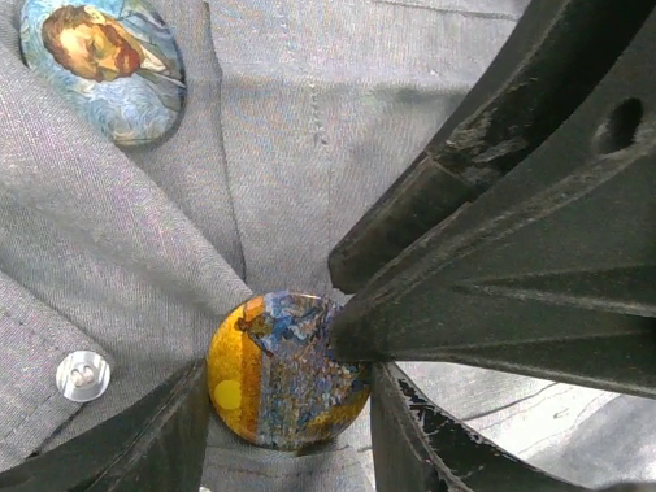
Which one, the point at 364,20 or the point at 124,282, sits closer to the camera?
the point at 124,282

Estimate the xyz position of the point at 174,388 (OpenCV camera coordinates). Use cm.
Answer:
(-3.3, 3.0, 11.6)

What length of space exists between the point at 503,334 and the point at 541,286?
18 mm

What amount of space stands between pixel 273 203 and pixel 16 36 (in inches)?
2.99

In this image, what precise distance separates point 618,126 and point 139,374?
0.118 metres

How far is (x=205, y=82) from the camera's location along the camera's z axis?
15.8 centimetres

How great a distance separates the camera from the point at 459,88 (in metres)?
0.205

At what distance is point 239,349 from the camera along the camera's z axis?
0.138 metres

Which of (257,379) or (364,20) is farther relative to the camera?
(364,20)

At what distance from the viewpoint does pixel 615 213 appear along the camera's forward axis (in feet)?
0.337

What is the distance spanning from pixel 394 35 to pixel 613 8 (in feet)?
0.315

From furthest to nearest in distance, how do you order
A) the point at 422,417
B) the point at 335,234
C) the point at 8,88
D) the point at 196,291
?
the point at 335,234 > the point at 196,291 > the point at 8,88 > the point at 422,417

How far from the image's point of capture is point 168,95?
5.96 inches

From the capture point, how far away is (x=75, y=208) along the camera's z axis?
135mm

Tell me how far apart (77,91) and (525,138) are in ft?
0.350

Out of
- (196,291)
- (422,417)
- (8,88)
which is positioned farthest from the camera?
(196,291)

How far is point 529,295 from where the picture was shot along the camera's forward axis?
112 mm

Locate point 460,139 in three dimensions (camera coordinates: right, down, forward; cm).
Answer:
(2.9, -2.3, 12.5)

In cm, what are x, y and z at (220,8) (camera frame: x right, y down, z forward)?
(-3.1, -6.7, 16.2)

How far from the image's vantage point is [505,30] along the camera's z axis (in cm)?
22.0

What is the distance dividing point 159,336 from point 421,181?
0.253 ft

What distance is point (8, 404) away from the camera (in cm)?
12.1

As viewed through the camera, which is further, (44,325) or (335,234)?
(335,234)
